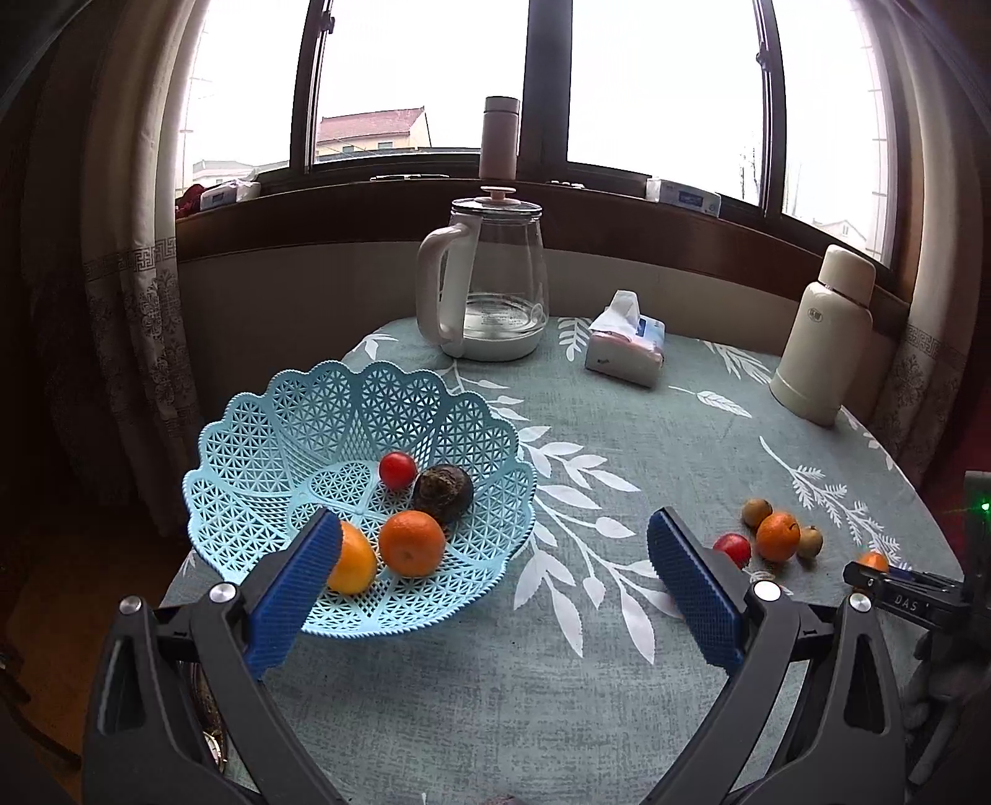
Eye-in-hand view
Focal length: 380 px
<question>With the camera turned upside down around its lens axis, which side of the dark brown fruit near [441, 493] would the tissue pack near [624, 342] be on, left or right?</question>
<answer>Left</answer>
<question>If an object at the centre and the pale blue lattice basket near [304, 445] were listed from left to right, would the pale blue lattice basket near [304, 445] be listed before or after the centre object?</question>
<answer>Before</answer>
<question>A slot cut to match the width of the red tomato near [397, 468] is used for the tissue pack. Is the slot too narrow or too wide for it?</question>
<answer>Too narrow</answer>
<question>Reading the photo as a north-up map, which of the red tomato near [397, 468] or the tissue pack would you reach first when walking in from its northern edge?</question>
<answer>The tissue pack</answer>
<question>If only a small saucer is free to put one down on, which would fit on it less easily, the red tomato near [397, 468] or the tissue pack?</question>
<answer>The tissue pack</answer>
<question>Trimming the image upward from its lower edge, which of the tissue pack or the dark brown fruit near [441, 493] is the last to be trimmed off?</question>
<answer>The tissue pack</answer>
